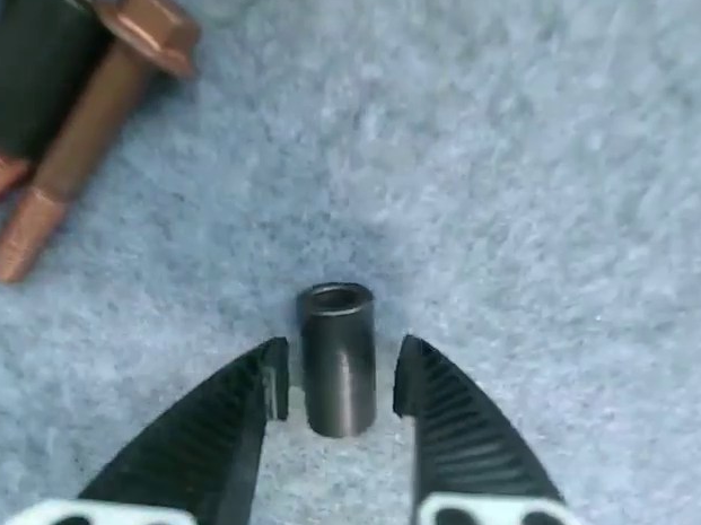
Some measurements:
Q: Could you estimate how far the short black sleeve @ column 339, row 327 is from the camera (centimetres)? A rough figure will do.
A: Close to 11 cm.
Q: Which sits in front relative to the camera, point column 227, row 360 or the copper bolt @ column 101, row 101?
A: The nearer one is the copper bolt @ column 101, row 101.
Q: What's the range from the camera to point column 351, row 374 (centimetres)? A rough figure will do.
A: 11 cm or so.
Q: is point column 31, row 138 further away than 20 cm from cam
Write 1 for yes and 0 for no.
A: 0
Q: 17 cm — is point column 637, row 314 closer than that to the camera? Write 1 for yes and 0 for no.
A: 1
Q: Determine whether point column 664, row 290 is located at a distance greater than 6.2 cm from the camera. Write 1 for yes and 0 for no.
A: 1
Q: How far is point column 637, row 314 located from the copper bolt @ column 101, row 101 (centimetres)? A rough figure will do.
A: I get 13 cm.
Q: is point column 664, row 226 further away than 5 cm from cam
Write 1 for yes and 0 for no.
A: 1
